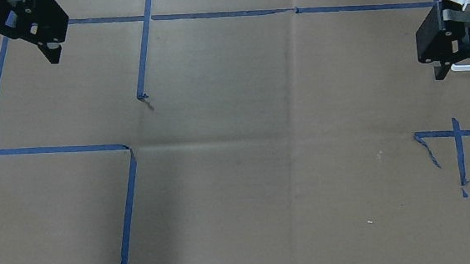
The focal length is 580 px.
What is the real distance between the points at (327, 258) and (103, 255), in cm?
31.8
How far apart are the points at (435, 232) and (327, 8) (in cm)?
41.5
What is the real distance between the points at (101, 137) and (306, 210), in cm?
34.0
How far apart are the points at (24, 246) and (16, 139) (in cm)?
17.6
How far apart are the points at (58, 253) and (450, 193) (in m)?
0.567
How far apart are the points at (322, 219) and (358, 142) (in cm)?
13.1
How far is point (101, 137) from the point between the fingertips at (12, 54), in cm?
31.2
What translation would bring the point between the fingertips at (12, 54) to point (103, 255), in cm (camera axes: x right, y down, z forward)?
2.5, 24.8, 22.6
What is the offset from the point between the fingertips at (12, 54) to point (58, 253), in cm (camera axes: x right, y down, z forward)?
-4.0, 24.6, 22.8
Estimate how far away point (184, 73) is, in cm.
94.6
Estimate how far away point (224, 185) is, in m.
0.860
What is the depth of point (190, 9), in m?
0.993
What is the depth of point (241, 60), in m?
0.945
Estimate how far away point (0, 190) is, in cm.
87.5
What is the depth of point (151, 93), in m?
0.934
